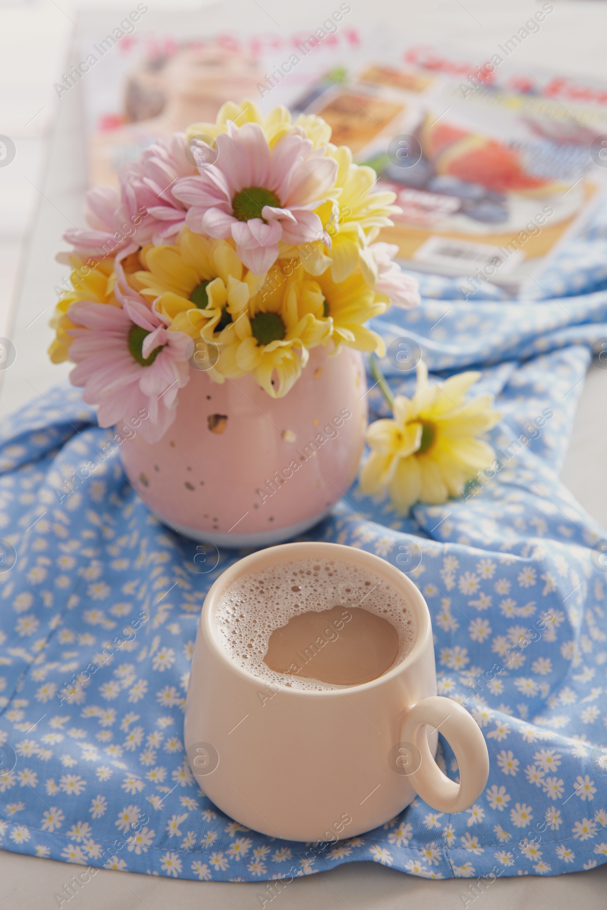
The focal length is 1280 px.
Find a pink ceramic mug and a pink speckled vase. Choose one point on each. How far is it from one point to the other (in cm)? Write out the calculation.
Pink ceramic mug: at (324, 729), depth ≈ 45.7 cm
Pink speckled vase: at (255, 454), depth ≈ 55.5 cm
Offset in the image plane ≈ 10.2 cm
Depth offset = 55.5 - 45.7 = 9.8 cm
Straight-line distance = √(offset in the image plane² + depth offset²) = √(10.2² + 9.8²) = 14.1 cm
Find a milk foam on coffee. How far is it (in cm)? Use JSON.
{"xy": [299, 599], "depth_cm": 51.2}
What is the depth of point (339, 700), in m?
0.454
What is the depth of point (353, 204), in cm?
53.4
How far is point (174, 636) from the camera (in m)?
0.551
